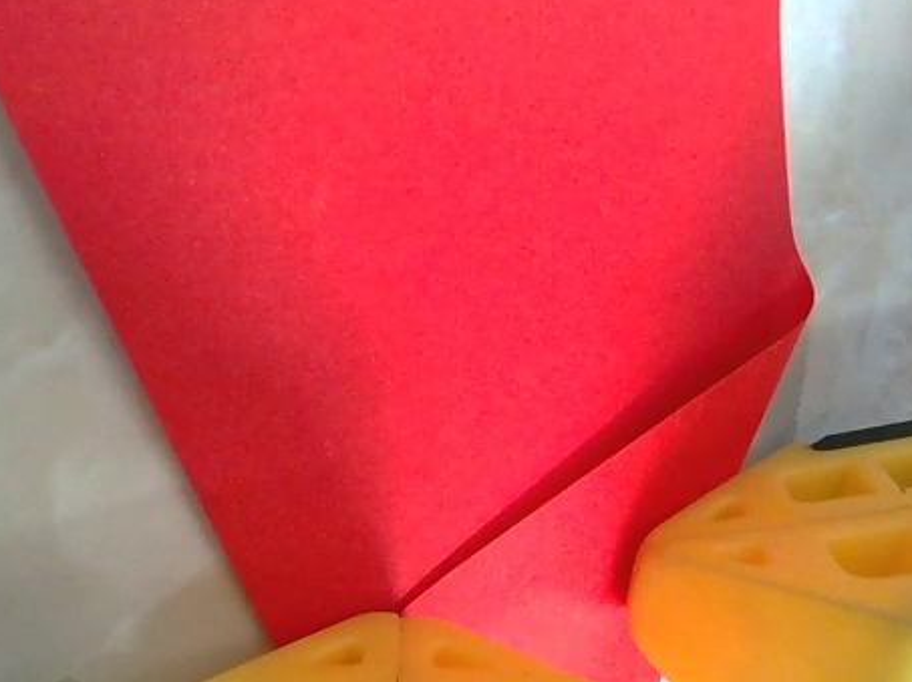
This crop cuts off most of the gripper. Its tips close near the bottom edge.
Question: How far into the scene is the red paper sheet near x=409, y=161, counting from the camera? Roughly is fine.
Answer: The camera is 8 cm from the red paper sheet near x=409, y=161.

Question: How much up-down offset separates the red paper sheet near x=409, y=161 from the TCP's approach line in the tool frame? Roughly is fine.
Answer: A correction of 6 cm up.

